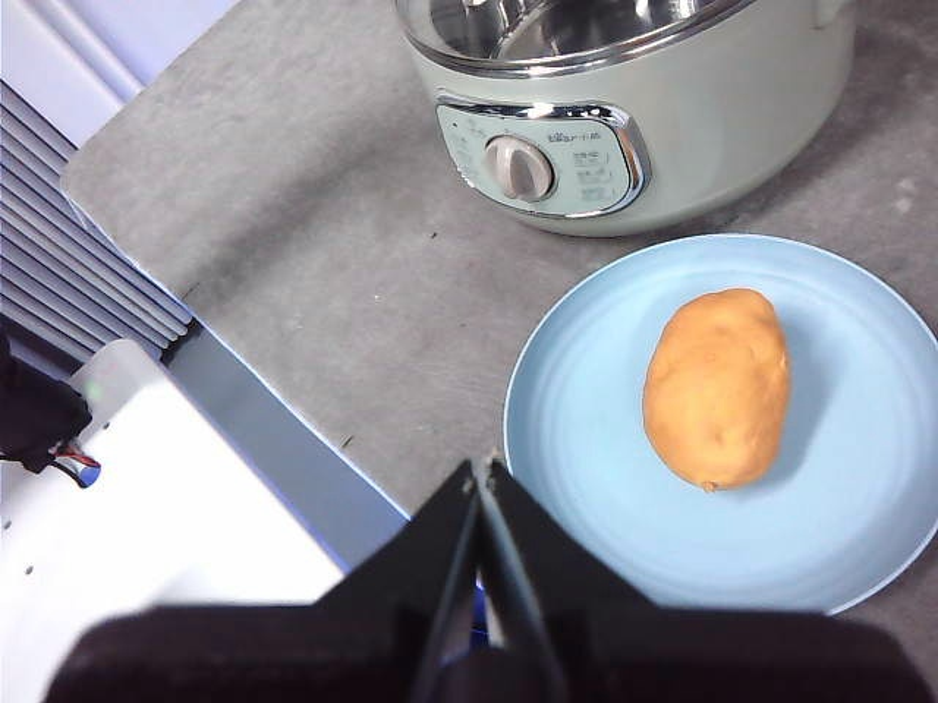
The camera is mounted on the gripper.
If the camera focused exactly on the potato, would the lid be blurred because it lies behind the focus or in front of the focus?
behind the focus
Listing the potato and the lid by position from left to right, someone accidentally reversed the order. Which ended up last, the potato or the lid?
the lid
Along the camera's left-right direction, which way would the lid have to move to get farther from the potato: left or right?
left
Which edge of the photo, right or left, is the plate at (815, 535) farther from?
left
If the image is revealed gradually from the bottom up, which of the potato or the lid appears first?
the potato
